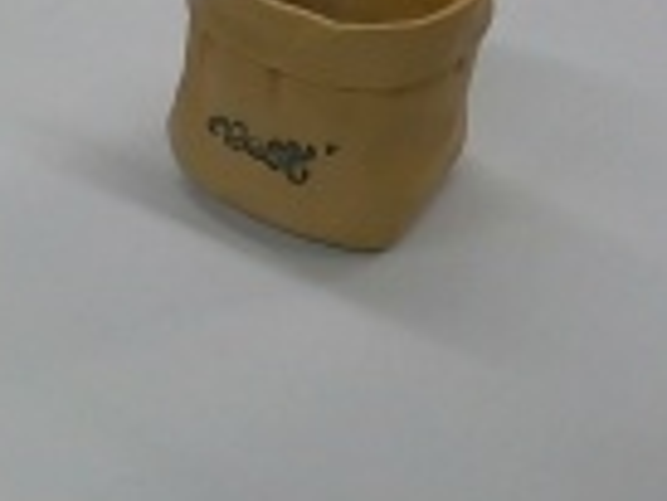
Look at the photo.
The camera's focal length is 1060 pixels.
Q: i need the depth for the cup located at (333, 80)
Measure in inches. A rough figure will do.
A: 10 in
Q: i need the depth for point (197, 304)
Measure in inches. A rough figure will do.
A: 11 in
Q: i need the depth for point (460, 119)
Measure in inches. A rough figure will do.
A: 12 in
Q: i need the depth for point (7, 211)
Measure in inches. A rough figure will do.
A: 12 in
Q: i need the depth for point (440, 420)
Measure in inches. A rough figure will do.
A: 10 in
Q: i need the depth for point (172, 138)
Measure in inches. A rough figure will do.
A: 12 in
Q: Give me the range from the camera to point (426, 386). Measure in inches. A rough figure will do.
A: 11 in
